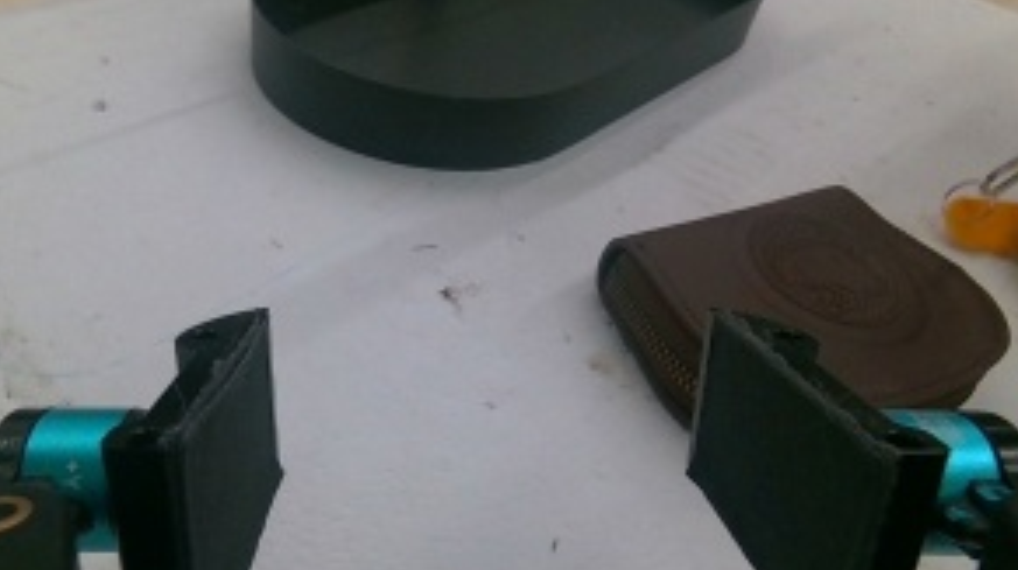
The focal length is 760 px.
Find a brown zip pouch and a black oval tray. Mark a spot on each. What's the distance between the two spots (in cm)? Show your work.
Brown zip pouch: at (802, 260), depth ≈ 23.0 cm
Black oval tray: at (453, 50), depth ≈ 34.7 cm
Offset in the image plane ≈ 15.0 cm
Depth offset = 34.7 − 23.0 = 11.7 cm
Total distance = √(offset in the image plane² + depth offset²) = √(15.0² + 11.7²) = 19.0 cm
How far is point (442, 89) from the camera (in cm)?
32.1
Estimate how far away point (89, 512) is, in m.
0.078
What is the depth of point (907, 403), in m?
0.197
